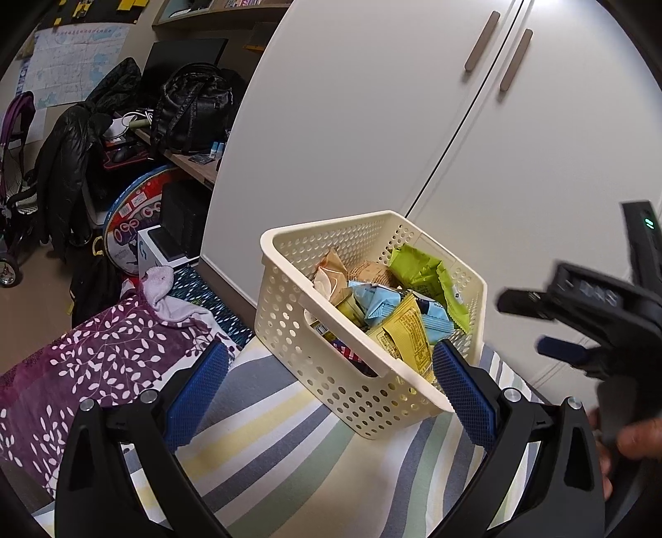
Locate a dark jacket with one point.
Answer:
(70, 157)

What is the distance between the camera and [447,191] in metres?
0.36

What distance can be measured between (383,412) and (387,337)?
6.2cm

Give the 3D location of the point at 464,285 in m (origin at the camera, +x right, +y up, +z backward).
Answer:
(0.211, -0.020, -0.356)

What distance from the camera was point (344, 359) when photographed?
17.1 cm

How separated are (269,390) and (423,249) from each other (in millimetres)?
312

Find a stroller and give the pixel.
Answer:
[16,186]

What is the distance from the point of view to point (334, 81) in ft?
1.22

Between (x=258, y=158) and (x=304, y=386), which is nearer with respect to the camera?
(x=304, y=386)

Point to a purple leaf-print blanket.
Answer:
(83, 372)

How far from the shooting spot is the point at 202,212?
0.66 m

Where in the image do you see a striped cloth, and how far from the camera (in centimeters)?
(289,467), 12.0 centimeters

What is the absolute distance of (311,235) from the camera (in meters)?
0.24

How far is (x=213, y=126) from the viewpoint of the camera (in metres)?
0.70

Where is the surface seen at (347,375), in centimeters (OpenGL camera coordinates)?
(1.4, -7.5, -17.6)

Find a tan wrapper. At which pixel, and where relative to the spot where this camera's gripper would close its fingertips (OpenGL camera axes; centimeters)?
(331,275), offset (0.3, 3.2, -14.9)

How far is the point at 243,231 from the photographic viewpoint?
59.2 centimetres

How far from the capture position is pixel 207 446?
0.11 meters

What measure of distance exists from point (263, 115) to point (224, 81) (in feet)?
1.50

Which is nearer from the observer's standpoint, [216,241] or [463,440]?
[463,440]

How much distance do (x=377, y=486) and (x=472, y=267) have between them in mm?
362

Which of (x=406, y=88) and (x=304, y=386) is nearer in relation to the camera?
(x=304, y=386)

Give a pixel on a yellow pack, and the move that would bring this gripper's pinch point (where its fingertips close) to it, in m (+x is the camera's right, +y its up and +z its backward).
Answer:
[408,337], offset (0.054, -0.010, -0.032)
